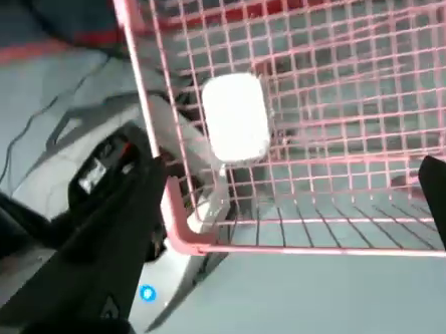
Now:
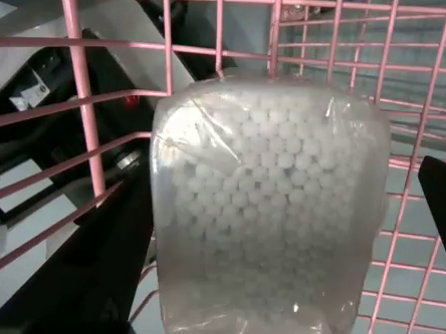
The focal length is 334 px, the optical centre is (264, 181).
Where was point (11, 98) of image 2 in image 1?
[80, 181]
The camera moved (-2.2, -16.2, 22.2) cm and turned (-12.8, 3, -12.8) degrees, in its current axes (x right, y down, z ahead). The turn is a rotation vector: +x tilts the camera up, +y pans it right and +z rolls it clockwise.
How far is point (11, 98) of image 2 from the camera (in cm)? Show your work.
Same point in image 1: (80, 181)
Lens distortion: small
With the camera's turn undone = (80, 181) rotated by (12.8, -3, 12.8) degrees = (62, 58)
Shift in x = 62 − 11 = 51 px
Pixels from centre = 62 − 264 = -202 px
Depth = (focal length × move right − pixels from centre × move ahead) / shift = (334 × (-2.2) − (-202) × 22.2) / 51 = (-734.8 − (-4484.4)) / 51 = 3749.6 / 51 = 73.5 cm
